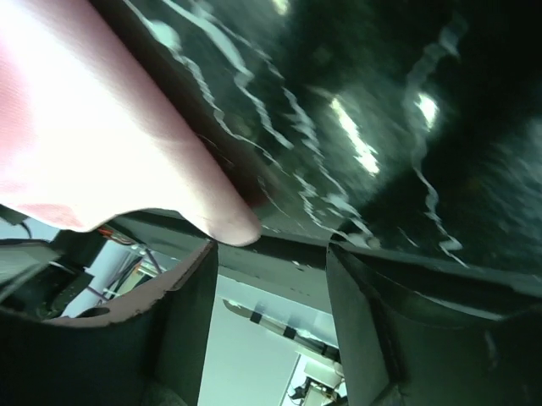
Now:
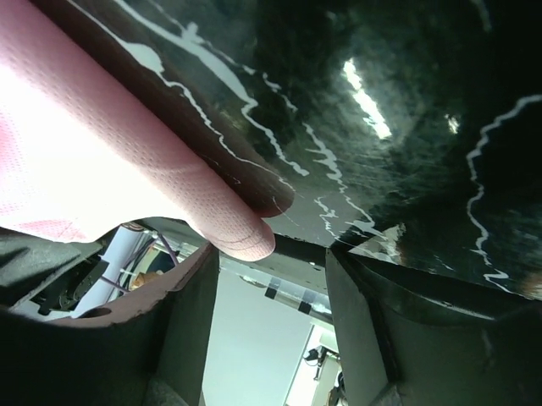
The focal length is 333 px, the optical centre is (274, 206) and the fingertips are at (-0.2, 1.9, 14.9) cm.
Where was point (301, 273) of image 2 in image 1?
[285, 279]
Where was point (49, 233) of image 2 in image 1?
[49, 218]
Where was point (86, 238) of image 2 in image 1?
[83, 226]
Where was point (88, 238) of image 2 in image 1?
[84, 226]
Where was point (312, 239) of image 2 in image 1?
[295, 229]
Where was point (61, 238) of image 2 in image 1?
[58, 223]
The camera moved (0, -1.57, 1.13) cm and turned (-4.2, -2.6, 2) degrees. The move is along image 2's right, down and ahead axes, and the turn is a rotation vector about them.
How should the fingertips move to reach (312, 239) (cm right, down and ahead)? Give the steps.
In image 1: (295, 229)
Lens distortion: small
With the camera's turn undone = (295, 229) rotated by (4.2, 2.6, -2) degrees = (311, 204)
Parallax in y = 204 − 239 = -35 px
Pixels from centre = 204 − 206 = -2 px
Depth = (focal length × move down − pixels from centre × move ahead) ÷ parallax = (333 × (-1.57) − (-2) × 1.13) ÷ (-35) = (-522.81 − (-2.26)) ÷ (-35) = -520.55 ÷ (-35) = 14.9 cm
Right of the camera = (x − centre x) × depth ÷ focal length = (312 − 274) × 14.9 ÷ 333 = 1.7 cm
Down from the camera = (y − centre y) × depth ÷ focal length = (239 − 206) × 14.9 ÷ 333 = 1.5 cm
From the fingertips = (right, down, depth) − fingertips = (1.7, 1.5, 14.9) − (-0.2, 1.9, 14.9) = (1.9, -0.4, 0.0) cm
Is that point where the fingertips would close? yes
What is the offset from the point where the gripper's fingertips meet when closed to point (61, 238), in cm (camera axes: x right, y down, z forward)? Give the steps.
In image 1: (58, 223)
Lens distortion: small
With the camera's turn undone = (58, 223) rotated by (4.2, 2.6, -2) degrees = (80, 205)
Parallax in y = 205 − 238 = -33 px
Pixels from centre = 205 − 206 = -1 px
Depth = (focal length × move down − pixels from centre × move ahead) ÷ parallax = (333 × (-1.57) − (-1) × 1.13) ÷ (-33) = (-522.81 − (-1.13)) ÷ (-33) = -521.68 ÷ (-33) = 15.8 cm
Right of the camera = (x − centre x) × depth ÷ focal length = (61 − 274) × 15.8 ÷ 333 = -10.1 cm
Down from the camera = (y − centre y) × depth ÷ focal length = (238 − 206) × 15.8 ÷ 333 = 1.5 cm
From the fingertips = (right, down, depth) − fingertips = (-10.1, 1.5, 15.8) − (-0.2, 1.9, 14.9) = (-9.9, -0.4, 0.9) cm
Is that point where the fingertips would close? no
